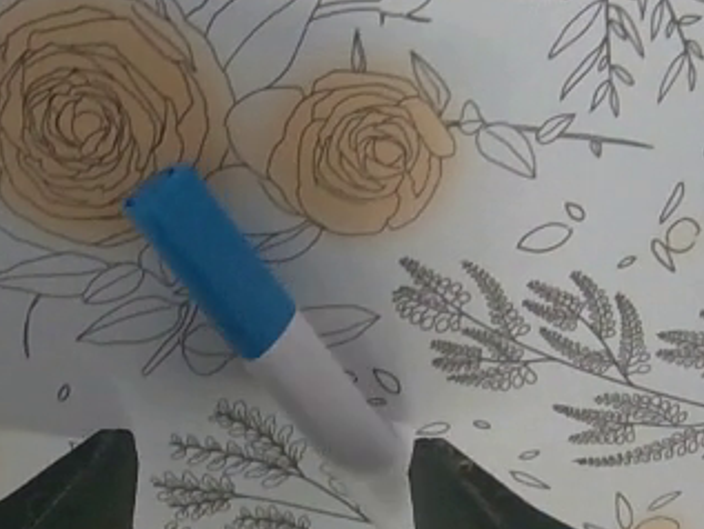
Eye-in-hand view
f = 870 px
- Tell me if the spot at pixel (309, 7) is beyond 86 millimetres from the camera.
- yes
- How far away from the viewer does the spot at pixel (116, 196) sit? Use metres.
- 0.133 metres, roughly.
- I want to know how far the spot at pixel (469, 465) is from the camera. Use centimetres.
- The camera is 12.6 centimetres from the spot at pixel (469, 465).
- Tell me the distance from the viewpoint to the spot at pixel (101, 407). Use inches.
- Approximately 5.8 inches.
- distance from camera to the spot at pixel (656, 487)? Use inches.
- Its depth is about 6.9 inches.
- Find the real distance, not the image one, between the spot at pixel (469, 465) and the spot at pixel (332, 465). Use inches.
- Roughly 1.6 inches.
